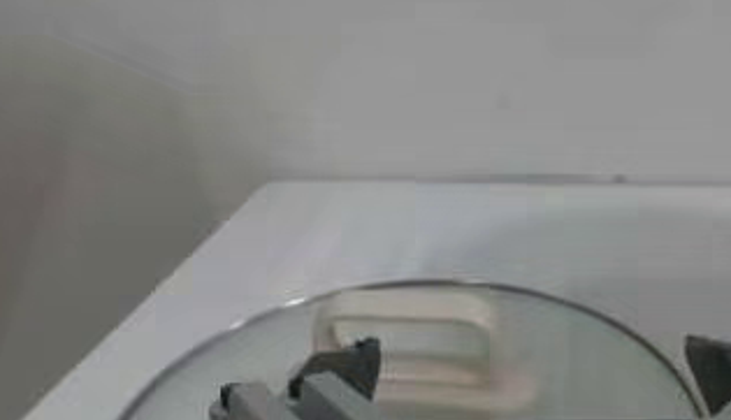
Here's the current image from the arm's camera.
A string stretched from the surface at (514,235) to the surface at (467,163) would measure 0.13m.
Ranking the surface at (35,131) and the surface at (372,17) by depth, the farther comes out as the surface at (35,131).
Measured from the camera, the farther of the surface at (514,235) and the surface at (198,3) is the surface at (198,3).
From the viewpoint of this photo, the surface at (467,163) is 0.69m away.
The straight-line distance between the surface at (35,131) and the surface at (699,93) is 0.61m.
